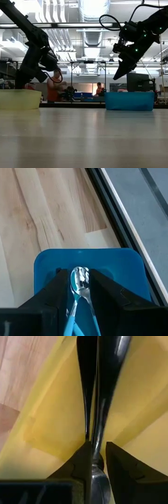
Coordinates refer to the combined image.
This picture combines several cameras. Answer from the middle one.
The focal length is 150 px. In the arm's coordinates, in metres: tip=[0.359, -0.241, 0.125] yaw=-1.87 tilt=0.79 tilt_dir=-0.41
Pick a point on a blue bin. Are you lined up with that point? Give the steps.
Blue bin: pixel (123, 269)
Where the gripper would land if lowered vertically: (64, 297)
Error right in the image ≈ 0.069 m
Error up in the image ≈ 0.030 m
Image right, in the arm's axes = (cos(yaw), sin(yaw)) = (cos(-1.87), sin(-1.87)) = (-0.295, -0.956)
Image up, in the arm's axes = (-sin(yaw), cos(yaw)) = (0.956, -0.295)
Move = error right × image right + error up × image up = 0.069 × (-0.295, -0.956) + 0.030 × (0.956, -0.295) = (0.008, -0.075) m
Goal = tip + move = (0.359, -0.241) + (0.008, -0.075) = (0.367, -0.316) m
Length of the move = √(0.008² + (-0.075)²) = 0.075 m
Lined up (within 0.02 m)? 0.075 ≥ 0.02, so no
